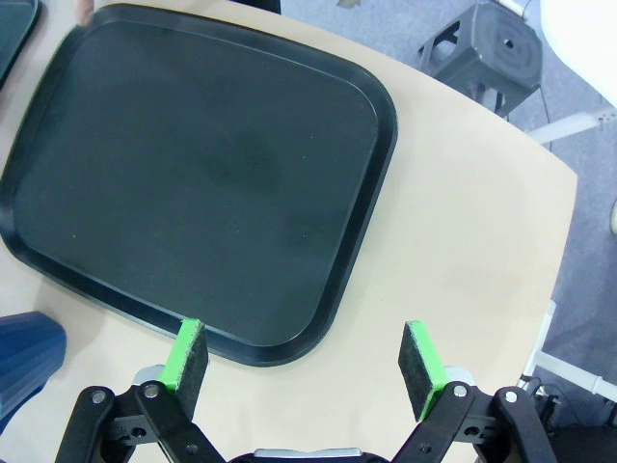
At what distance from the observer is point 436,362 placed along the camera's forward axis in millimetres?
109

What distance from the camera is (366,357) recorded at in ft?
0.97

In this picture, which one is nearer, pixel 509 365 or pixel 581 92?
pixel 509 365

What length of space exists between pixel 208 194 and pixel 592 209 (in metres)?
1.69

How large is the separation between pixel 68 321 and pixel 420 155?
0.36 meters

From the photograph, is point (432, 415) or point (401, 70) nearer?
point (432, 415)

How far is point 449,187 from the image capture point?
0.30 m

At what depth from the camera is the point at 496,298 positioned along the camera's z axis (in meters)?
0.31

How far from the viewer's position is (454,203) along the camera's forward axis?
0.985 feet

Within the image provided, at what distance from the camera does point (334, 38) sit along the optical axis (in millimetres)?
288

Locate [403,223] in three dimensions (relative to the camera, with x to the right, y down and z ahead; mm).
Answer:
(82, -15, 296)

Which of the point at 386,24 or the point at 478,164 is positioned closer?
the point at 478,164

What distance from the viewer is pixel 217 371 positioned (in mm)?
283

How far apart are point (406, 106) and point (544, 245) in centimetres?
20.7

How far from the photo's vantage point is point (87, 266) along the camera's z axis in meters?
0.27

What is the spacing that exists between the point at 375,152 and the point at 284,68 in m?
0.11

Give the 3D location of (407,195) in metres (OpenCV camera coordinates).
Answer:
(0.086, -0.039, 0.295)

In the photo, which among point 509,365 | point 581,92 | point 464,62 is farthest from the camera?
point 581,92

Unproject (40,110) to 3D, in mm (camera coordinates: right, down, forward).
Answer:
(-266, -128, 253)

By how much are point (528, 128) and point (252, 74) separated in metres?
1.36

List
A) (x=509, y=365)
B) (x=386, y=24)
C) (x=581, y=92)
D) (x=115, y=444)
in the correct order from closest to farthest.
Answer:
(x=115, y=444) → (x=509, y=365) → (x=386, y=24) → (x=581, y=92)

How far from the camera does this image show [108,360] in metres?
0.27

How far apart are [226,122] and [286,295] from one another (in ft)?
0.50
